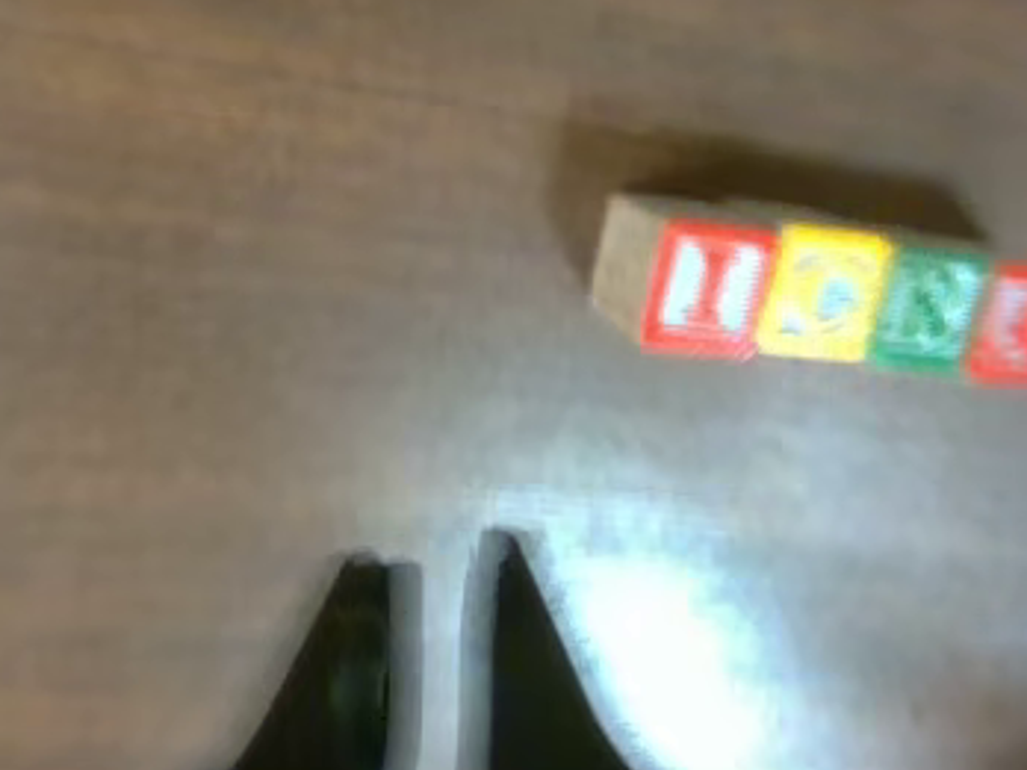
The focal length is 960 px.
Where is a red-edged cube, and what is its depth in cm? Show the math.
Location: (715, 255)
Edges: (694, 352), (721, 225)
Size in the image = √((721 − 694)² + (352 − 225)²) = 130 px
True size ≈ 3.0 cm
Depth = focal length × true size / size in the image = 960 × 3.0 / 130 = 22.2 cm
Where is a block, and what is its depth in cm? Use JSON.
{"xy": [1025, 349], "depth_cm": 24.0}
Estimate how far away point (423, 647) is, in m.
0.265
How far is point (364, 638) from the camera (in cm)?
7.5
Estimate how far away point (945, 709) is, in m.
0.315
